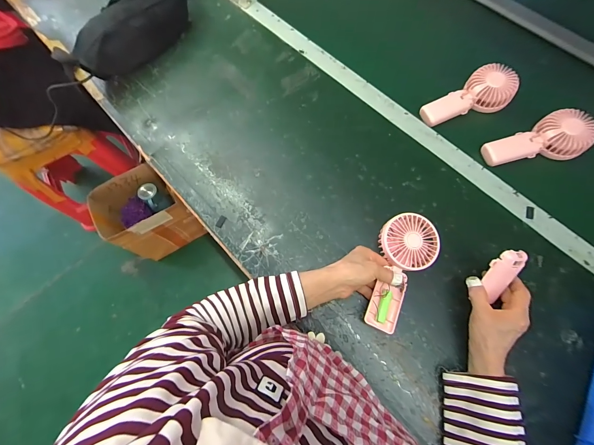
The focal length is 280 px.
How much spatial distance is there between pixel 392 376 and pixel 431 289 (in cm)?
14.8

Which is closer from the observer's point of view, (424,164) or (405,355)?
(405,355)

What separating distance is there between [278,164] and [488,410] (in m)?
0.490

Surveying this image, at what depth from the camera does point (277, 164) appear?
54.0 centimetres

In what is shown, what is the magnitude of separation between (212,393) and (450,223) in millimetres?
453

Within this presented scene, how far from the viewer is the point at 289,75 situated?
0.602m

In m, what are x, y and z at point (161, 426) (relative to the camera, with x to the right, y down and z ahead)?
(-0.079, 0.118, 0.161)

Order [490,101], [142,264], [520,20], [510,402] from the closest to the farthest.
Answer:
[510,402]
[490,101]
[520,20]
[142,264]

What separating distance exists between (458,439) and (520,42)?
840 mm

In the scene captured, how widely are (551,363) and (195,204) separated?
63.0 cm

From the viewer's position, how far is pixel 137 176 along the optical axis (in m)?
1.036

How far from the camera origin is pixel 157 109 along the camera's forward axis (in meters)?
0.589

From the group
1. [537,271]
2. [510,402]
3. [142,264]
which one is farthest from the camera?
[142,264]

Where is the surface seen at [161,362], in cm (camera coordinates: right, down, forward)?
(-11.7, 12.0, 23.9)

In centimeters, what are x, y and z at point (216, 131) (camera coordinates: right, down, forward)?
(-16.6, -18.7, 56.7)

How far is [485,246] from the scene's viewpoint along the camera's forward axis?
18.81 inches

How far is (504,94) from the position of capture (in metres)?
0.532

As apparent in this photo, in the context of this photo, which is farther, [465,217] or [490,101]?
[490,101]

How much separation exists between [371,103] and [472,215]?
0.295 m

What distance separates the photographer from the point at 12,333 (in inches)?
41.76

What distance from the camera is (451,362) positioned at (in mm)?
418

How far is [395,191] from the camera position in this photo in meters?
0.510
